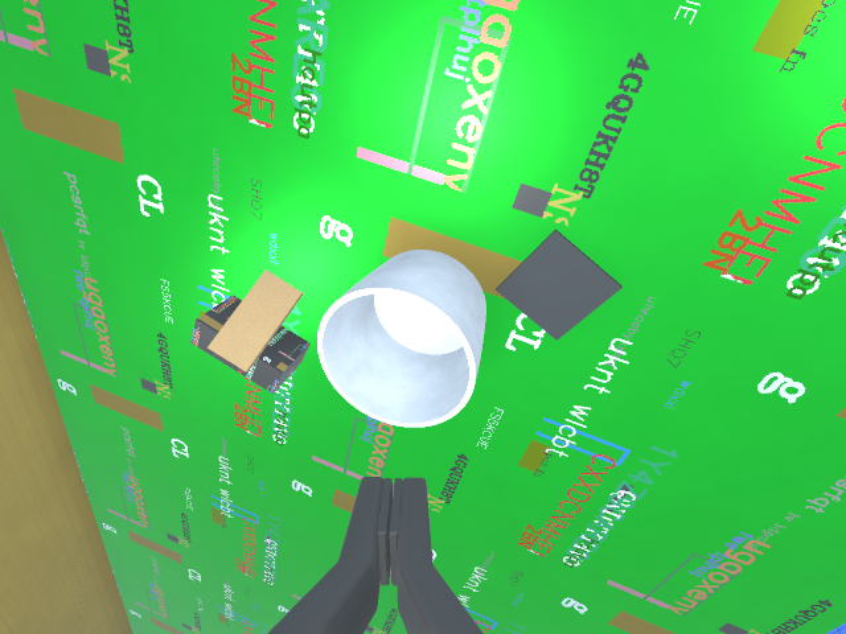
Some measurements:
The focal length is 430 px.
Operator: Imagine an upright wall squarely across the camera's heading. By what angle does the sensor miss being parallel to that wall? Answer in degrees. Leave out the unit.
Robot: 57
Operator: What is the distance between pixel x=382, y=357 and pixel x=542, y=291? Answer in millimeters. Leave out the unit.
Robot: 148
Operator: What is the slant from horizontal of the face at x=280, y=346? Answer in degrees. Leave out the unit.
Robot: 90
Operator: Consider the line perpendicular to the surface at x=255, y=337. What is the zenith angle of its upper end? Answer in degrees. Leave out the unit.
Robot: 46
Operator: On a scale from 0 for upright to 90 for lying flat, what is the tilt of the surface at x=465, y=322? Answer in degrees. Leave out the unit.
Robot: 2
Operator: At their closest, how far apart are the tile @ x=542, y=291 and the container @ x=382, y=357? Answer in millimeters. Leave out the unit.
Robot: 11
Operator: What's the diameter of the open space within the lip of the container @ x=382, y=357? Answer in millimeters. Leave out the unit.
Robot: 110
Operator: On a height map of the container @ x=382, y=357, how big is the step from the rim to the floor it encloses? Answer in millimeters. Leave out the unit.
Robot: 86
